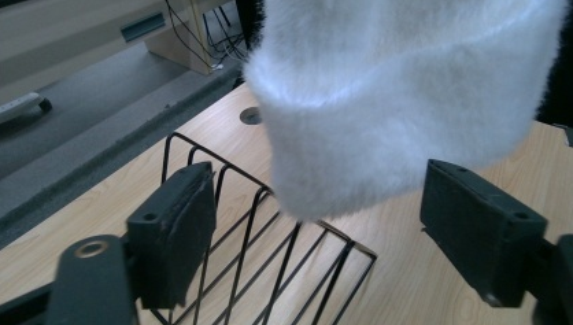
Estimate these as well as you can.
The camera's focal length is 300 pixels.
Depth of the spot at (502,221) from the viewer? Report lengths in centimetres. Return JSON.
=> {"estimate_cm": 6.6}
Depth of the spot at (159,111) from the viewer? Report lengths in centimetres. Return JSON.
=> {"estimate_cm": 147.6}
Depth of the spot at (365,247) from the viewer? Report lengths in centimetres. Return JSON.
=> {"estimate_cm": 34.4}
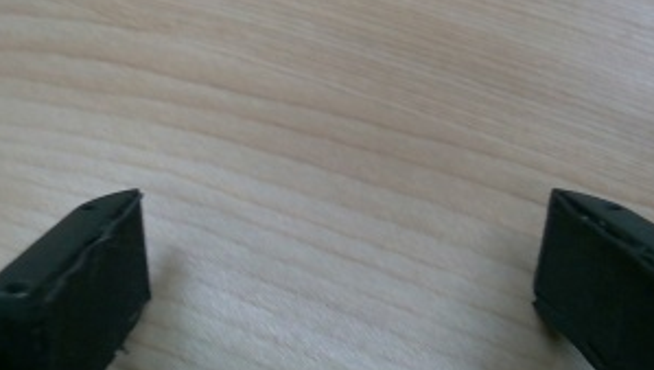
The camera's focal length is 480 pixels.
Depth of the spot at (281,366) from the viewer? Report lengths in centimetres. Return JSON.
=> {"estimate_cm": 9.2}
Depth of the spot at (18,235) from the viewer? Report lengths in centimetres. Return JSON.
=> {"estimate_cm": 10.2}
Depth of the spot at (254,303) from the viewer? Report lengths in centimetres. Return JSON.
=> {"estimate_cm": 9.8}
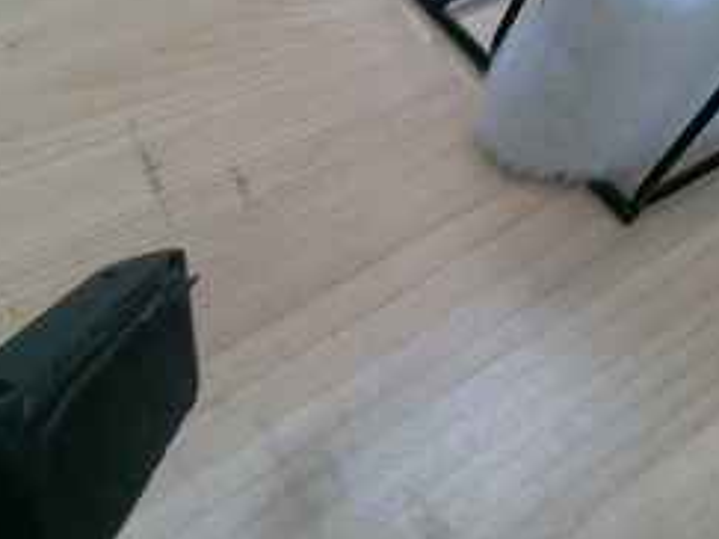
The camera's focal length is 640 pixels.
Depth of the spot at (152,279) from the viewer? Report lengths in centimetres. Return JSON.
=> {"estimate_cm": 8.4}
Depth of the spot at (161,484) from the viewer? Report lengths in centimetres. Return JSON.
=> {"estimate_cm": 14.2}
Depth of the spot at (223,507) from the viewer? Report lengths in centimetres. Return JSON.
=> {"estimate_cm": 13.8}
